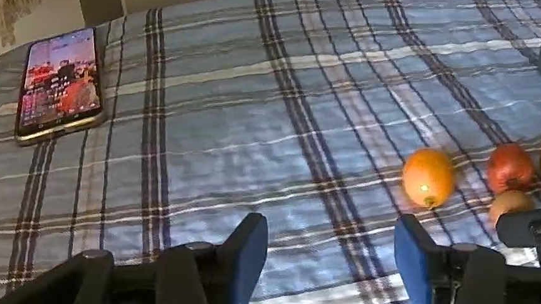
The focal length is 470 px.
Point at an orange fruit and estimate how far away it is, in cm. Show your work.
Location: (428, 173)
Edges: (428, 148), (428, 207)
Size in the image = 207 − 148 = 59 px
Actual size ≈ 3.3 cm
Depth = focal length × actual size / size in the image = 470 × 3.3 / 59 = 26.3 cm
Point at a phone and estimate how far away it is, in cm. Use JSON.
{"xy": [59, 91], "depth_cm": 34.0}
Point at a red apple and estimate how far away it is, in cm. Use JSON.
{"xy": [508, 167], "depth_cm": 26.0}
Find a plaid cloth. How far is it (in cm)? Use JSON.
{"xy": [289, 105], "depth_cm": 34.2}
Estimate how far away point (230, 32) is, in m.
0.414
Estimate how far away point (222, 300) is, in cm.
9.6
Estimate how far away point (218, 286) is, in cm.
9.6
